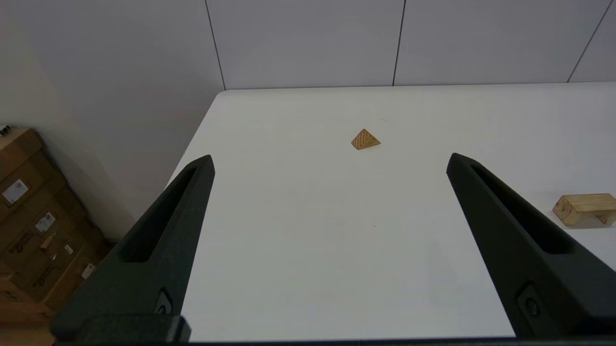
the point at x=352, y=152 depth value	53.7 centimeters
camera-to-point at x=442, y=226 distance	41.0 centimeters
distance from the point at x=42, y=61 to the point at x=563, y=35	116.3 centimeters
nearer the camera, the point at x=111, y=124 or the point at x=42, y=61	the point at x=42, y=61
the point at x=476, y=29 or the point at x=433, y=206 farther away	the point at x=476, y=29
